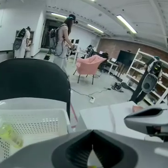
I need to know: is the white basket at x=28, y=115 nearer the camera than point x=106, y=36 is?
Answer: yes
I need to know: is point x=153, y=82 nearer the camera than point x=110, y=67 is?
Answer: yes
I need to know: is point x=30, y=98 nearer the camera than point x=90, y=81 is?
Answer: yes
I need to know: is point x=92, y=127 nearer the camera than point x=46, y=69 is?
Answer: no
What is the Euclidean distance between the white basket at x=28, y=115 and point x=90, y=81 (centimeters)? Tell me briefly.
Answer: Roughly 217.2cm.
